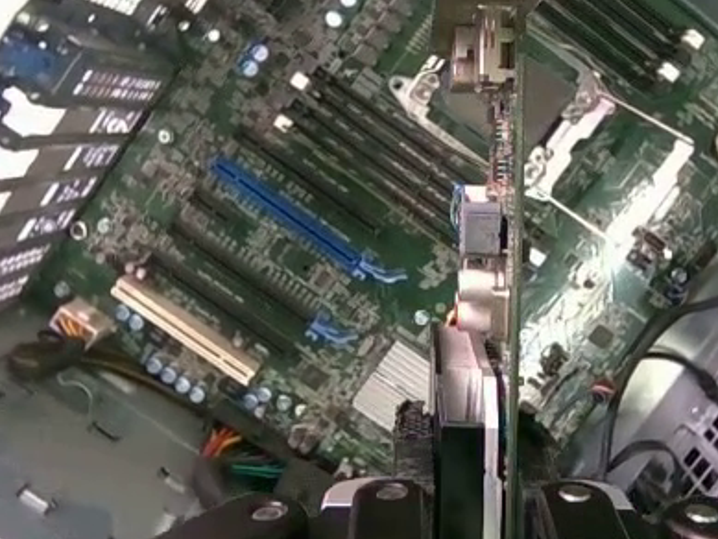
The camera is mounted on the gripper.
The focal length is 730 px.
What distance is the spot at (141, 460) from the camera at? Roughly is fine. 36cm
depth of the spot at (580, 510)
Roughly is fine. 10cm
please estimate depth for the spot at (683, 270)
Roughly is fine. 38cm
